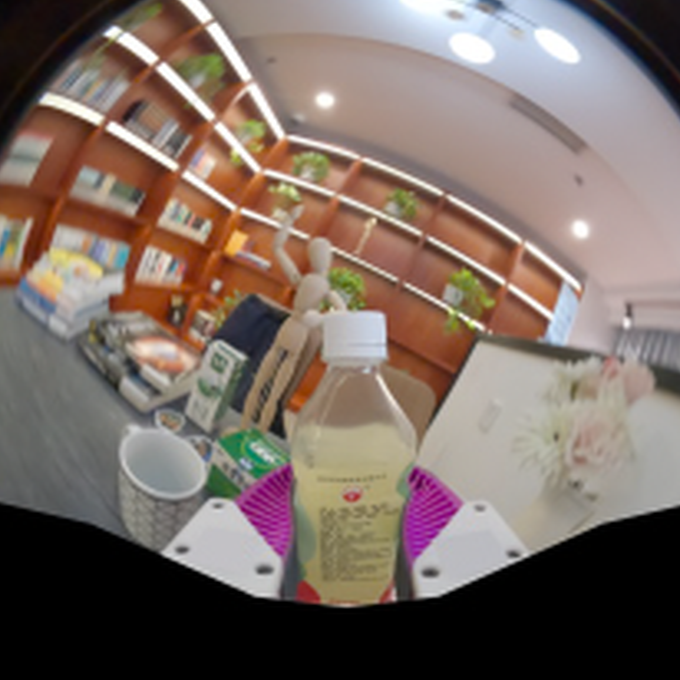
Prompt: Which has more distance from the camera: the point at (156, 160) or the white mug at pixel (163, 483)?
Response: The point at (156, 160)

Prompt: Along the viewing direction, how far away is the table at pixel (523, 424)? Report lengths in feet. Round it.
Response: 1 ft

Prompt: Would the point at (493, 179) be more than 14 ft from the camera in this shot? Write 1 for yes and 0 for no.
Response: 0

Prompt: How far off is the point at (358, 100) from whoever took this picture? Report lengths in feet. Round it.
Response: 5 ft

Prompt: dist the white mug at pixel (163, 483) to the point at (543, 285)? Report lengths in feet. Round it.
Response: 10 ft

